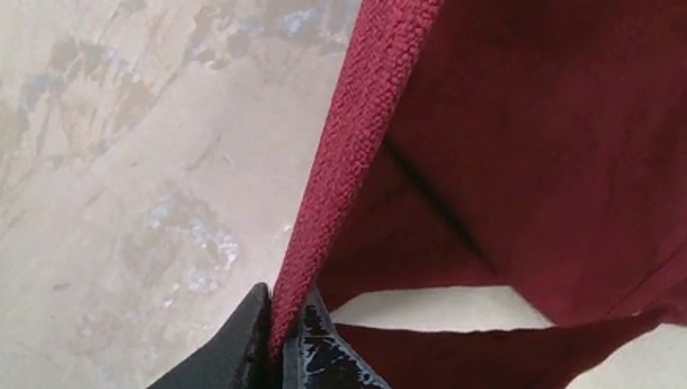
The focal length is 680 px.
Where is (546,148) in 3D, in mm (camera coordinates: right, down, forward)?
(111, -26, 373)

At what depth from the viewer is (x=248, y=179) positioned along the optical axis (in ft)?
1.487

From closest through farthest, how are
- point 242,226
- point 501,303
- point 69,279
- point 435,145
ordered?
point 435,145 → point 501,303 → point 242,226 → point 69,279

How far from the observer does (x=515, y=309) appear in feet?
1.315

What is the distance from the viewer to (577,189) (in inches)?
14.84

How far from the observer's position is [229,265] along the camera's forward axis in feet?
1.478

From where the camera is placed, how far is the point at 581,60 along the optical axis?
365mm

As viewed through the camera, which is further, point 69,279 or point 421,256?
point 69,279

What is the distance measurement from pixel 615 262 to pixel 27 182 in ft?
1.349

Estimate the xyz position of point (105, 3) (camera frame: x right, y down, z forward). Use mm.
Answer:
(-179, -144, 498)

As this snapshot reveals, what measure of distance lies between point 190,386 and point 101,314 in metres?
0.417

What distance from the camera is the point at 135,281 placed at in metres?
0.468

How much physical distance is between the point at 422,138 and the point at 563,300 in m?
0.124

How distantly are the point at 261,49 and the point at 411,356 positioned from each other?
0.227m

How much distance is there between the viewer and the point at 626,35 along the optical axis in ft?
1.190

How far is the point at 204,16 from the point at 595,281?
1.022 feet

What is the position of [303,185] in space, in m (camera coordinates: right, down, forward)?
(-0.027, -0.006, 0.442)

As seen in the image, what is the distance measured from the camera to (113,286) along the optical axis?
18.58 inches

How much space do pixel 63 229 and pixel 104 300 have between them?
62 mm

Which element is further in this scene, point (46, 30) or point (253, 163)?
point (46, 30)

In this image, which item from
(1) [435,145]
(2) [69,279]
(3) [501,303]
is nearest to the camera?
(1) [435,145]

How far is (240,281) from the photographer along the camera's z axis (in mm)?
447

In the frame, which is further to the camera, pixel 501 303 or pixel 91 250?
pixel 91 250
